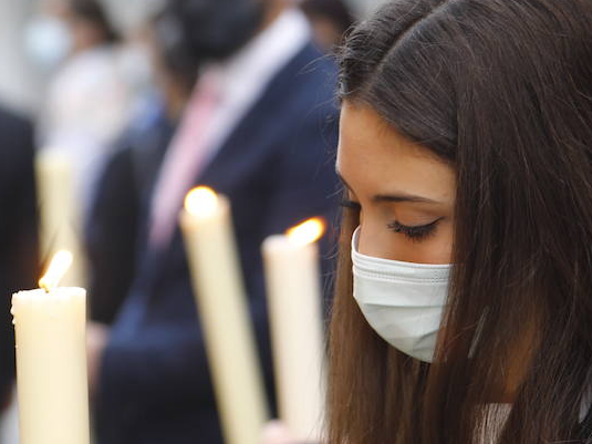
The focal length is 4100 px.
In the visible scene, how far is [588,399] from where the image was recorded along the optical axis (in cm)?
337

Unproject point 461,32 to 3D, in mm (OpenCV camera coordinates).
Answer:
(137, -157, 3400)

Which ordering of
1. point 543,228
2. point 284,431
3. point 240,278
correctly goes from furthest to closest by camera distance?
point 240,278 > point 284,431 > point 543,228

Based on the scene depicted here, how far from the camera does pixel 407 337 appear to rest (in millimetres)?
3531

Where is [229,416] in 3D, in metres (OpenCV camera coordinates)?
(-0.08, 0.23, 4.94)

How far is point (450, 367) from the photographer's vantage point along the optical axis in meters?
3.37

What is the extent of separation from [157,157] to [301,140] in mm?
2423

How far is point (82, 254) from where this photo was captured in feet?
39.1

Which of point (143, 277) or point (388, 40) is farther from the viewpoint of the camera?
point (143, 277)

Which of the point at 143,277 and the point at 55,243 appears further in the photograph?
the point at 143,277

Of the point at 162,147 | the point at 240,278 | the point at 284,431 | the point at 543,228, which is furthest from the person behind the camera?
the point at 162,147

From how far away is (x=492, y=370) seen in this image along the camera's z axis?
132 inches

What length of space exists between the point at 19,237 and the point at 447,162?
839 cm

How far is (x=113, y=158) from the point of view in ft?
37.8

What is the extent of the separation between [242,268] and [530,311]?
4.44 metres

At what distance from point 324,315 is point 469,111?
3660 millimetres

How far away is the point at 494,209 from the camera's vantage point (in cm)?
330

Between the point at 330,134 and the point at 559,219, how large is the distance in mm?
3404

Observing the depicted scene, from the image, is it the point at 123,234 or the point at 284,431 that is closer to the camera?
the point at 284,431

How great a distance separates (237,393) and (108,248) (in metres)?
6.26

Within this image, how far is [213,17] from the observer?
812 cm

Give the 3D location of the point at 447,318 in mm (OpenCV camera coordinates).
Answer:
(123, 78, 3338)

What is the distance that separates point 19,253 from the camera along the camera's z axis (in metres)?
11.7
